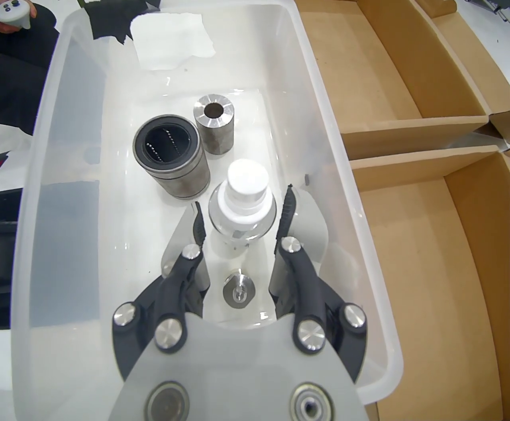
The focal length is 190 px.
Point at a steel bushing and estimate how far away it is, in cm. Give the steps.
Location: (214, 124)
Opposite edges: (213, 94), (213, 154)
Size in the image = 154 - 94 = 60 px
Actual size: about 5.9 cm
Depth = focal length * actual size / size in the image = 190 * 5.9 / 60 = 18.7 cm
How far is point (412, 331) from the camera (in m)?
0.175
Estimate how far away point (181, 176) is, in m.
0.149
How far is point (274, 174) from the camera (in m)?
0.217
